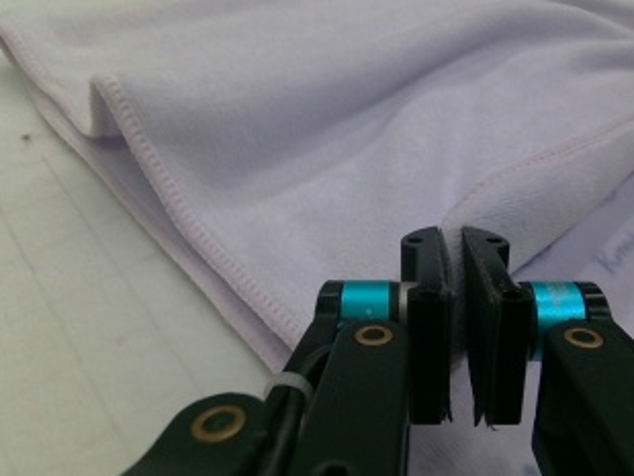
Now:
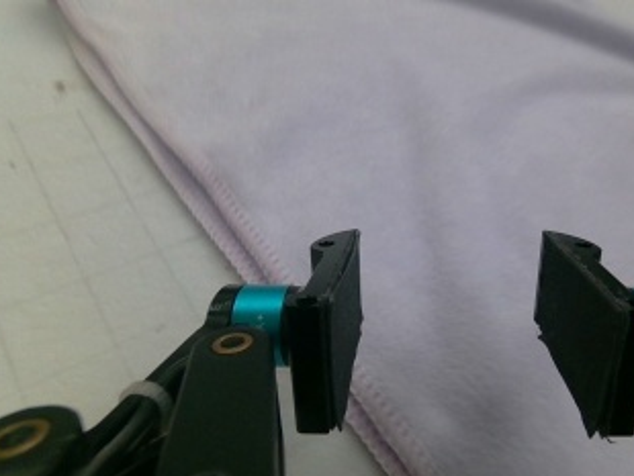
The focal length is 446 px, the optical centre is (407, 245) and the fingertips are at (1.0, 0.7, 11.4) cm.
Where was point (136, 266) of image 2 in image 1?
[97, 287]
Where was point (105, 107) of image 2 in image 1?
[67, 150]
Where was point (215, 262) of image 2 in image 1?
[173, 275]
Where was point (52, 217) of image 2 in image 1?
[19, 254]
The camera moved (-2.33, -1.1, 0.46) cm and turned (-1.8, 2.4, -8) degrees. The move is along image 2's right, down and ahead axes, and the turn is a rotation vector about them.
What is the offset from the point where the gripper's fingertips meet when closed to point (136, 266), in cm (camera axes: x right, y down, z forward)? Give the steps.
Same point in image 1: (97, 287)
Lens distortion: small
Corrected for the turn = (97, 287) rotated by (1.8, -2.4, 8) degrees = (67, 228)
Parallax in x = 67 - 136 = -69 px
Pixels from centre = 67 - 407 = -340 px
Depth = (focal length · move right - pixels from centre · move ahead) / parallax = (446 · (-2.33) - (-340) · 0.46) / (-69) = (-1039.18 - (-156.4)) / (-69) = -882.78 / (-69) = 12.8 cm
Right of the camera = (x - centre x) · depth / focal length = (136 - 407) · 12.8 / 446 = -7.8 cm
Down from the camera = (y - centre y) · depth / focal length = (266 - 245) · 12.8 / 446 = 0.6 cm
Offset = (right, down, depth) - fingertips = (-7.8, 0.6, 12.8) - (1.0, 0.7, 11.4) = (-8.8, -0.1, 1.4) cm
Between the fingers? no
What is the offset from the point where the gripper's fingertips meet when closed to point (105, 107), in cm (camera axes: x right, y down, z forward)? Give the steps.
Same point in image 1: (67, 150)
Lens distortion: small
Corrected for the turn = (67, 150) rotated by (1.8, -2.4, 8) degrees = (52, 82)
Parallax in x = 52 - 105 = -53 px
Pixels from centre = 52 - 407 = -355 px
Depth = (focal length · move right - pixels from centre · move ahead) / parallax = (446 · (-2.33) - (-355) · 0.46) / (-53) = (-1039.18 - (-163.3)) / (-53) = -875.88 / (-53) = 16.5 cm
Right of the camera ≈ -11.3 cm
Down from the camera ≈ -5.2 cm
Offset = (right, down, depth) - fingertips = (-11.3, -5.2, 16.5) - (1.0, 0.7, 11.4) = (-12.3, -5.9, 5.1) cm
Between the fingers? no
